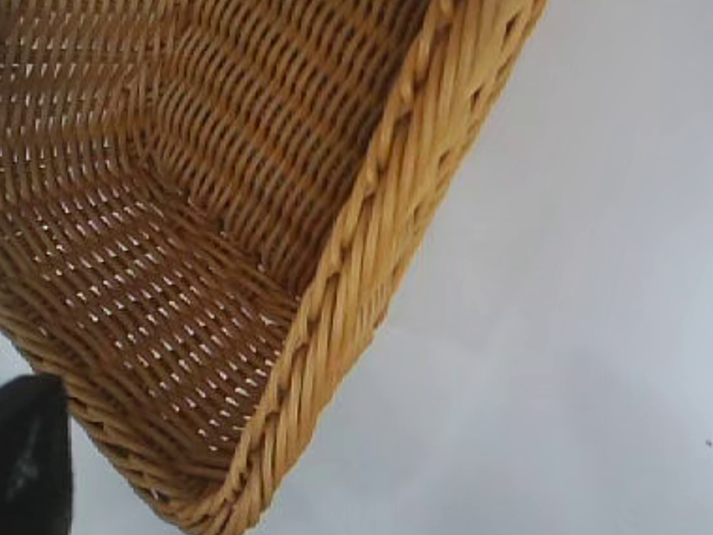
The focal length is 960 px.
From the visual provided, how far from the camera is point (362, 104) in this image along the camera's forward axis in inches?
12.48

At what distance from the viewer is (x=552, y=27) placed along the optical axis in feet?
0.893

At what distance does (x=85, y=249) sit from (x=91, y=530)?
182mm

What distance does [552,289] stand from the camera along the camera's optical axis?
29.1 cm

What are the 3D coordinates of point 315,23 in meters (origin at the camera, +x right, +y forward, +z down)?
(-0.014, 0.322, -0.082)

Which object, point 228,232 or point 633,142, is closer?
point 633,142

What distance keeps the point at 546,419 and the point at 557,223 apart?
0.063m

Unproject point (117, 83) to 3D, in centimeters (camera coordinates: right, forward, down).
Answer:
(-8.8, 36.0, -6.8)

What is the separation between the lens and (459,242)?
30.9 centimetres

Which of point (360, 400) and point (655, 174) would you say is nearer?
point (655, 174)

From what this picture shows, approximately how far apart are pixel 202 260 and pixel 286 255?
3.4cm

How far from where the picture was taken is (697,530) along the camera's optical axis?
280 millimetres

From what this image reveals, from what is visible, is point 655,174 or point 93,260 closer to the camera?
point 655,174

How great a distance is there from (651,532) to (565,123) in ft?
0.407

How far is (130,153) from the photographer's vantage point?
0.378 m

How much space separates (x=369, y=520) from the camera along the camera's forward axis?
360 millimetres

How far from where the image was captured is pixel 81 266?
34.6 centimetres

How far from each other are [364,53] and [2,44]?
119 mm

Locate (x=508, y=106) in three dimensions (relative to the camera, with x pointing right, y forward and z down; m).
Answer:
(0.046, 0.287, -0.049)

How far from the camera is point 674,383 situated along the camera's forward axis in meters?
0.272

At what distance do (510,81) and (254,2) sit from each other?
104mm
